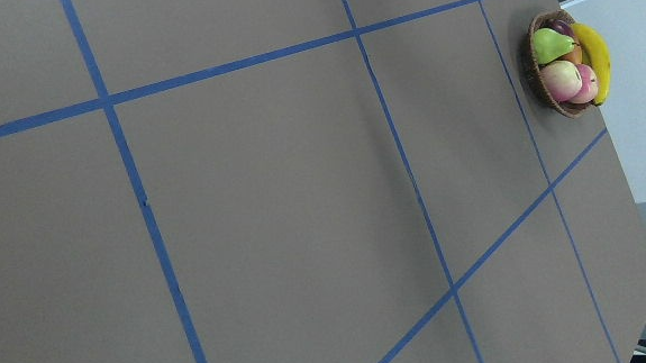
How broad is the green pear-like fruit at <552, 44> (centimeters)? 6.4 cm
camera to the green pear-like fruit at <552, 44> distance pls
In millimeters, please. 1042 mm
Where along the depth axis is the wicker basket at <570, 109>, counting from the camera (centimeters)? 109.8 cm
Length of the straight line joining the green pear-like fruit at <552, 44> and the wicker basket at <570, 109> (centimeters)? 15.7 cm
